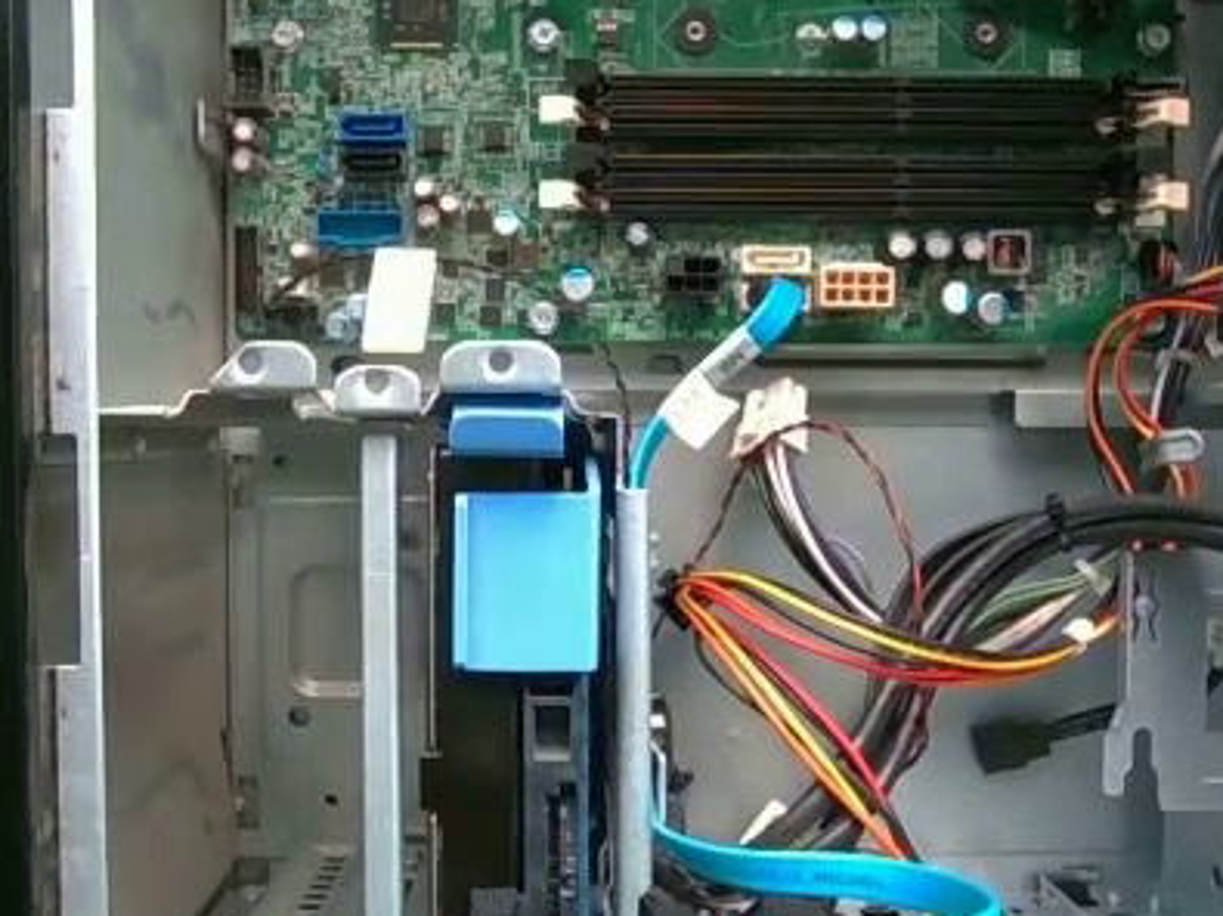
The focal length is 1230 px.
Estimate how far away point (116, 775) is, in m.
0.23
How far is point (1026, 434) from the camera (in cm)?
32.9
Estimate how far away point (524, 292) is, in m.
0.31
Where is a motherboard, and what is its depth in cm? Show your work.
Position in the image: (633, 17)
Opposite edges: (230, 34), (1178, 34)
Apparent span = 1178 - 230 = 948 px
Real span ≈ 24.2 cm
Distance = focal length · real span / apparent span = 1230 · 24.2 / 948 = 31.4 cm
